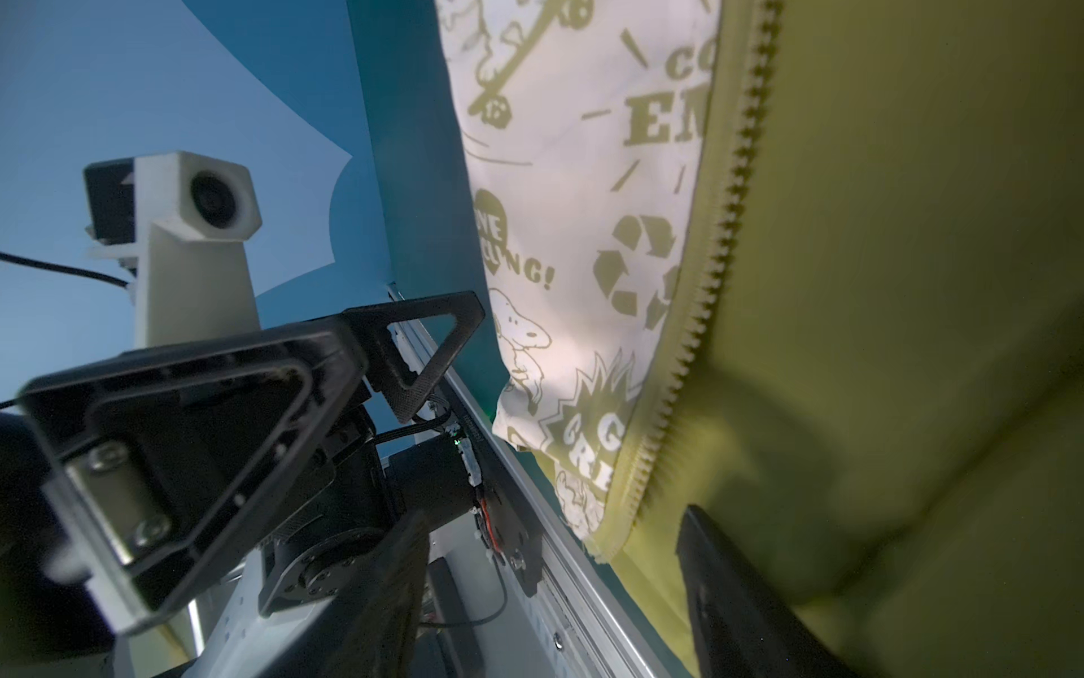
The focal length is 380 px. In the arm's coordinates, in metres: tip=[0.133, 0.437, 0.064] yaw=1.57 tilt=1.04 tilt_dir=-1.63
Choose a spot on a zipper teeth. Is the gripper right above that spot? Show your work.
Zipper teeth: pixel (762, 43)
Spot straight below the gripper: (627, 479)
Offset right in the picture ~ 0.012 m
Offset up in the picture ~ 0.098 m
Picture right, in the arm's axes = (cos(yaw), sin(yaw)) = (cos(1.57), sin(1.57)) = (0.001, 1.000)
Picture up, in the arm's axes = (-sin(yaw), cos(yaw)) = (-1.000, 0.001)
Move = offset right * picture right + offset up * picture up = 0.012 * (0.001, 1.000) + 0.098 * (-1.000, 0.001) = (-0.098, 0.012) m
Target = tip + move = (0.133, 0.437) + (-0.098, 0.012) = (0.035, 0.449) m
Distance to move = sqrt((-0.098)**2 + 0.012**2) = 0.099 m
Lined up (within 0.02 m)? 0.099 >= 0.02, so no
